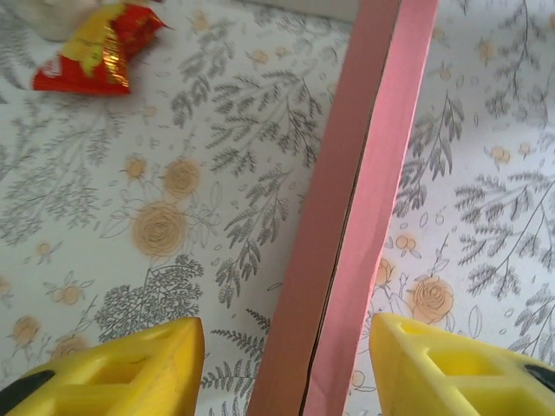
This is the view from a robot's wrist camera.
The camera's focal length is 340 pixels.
- how much left or right till im lined up with the box @ (x=353, y=155)
- Right by 2.4 cm.
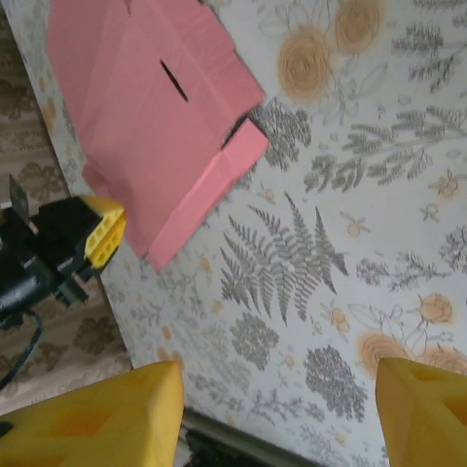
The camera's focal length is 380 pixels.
- how much left or right till im lined up with the paper box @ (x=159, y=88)
- Left by 9.2 cm.
